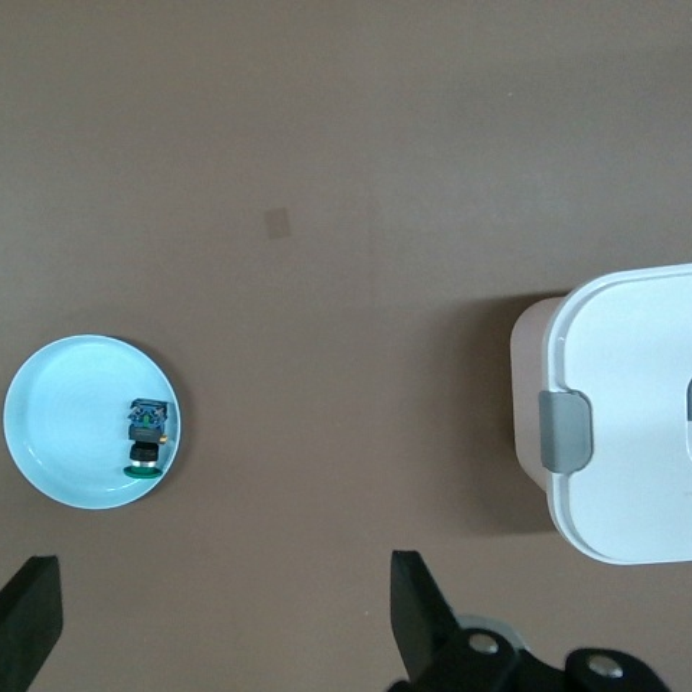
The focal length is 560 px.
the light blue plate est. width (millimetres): 185
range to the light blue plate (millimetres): 590
